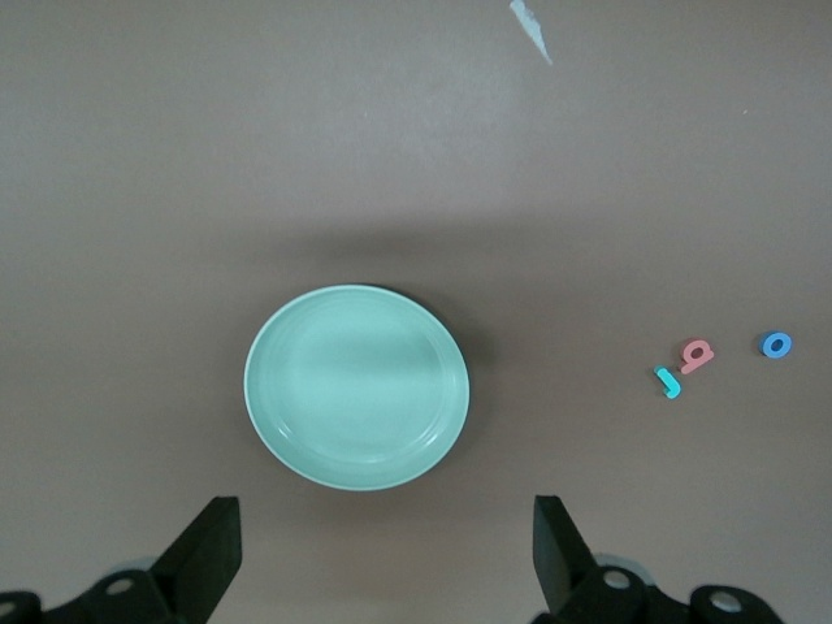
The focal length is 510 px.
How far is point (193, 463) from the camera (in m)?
0.493
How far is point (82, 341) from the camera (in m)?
0.458
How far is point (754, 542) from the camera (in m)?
0.517
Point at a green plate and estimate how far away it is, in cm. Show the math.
Pixel: (356, 382)
Endpoints: (245, 387), (468, 387)
Size in the image = 468 - 245 = 223 px
Physical size ≈ 19.8 cm
Distance = focal length × physical size / size in the image = 510 × 19.8 / 223 = 45.3 cm
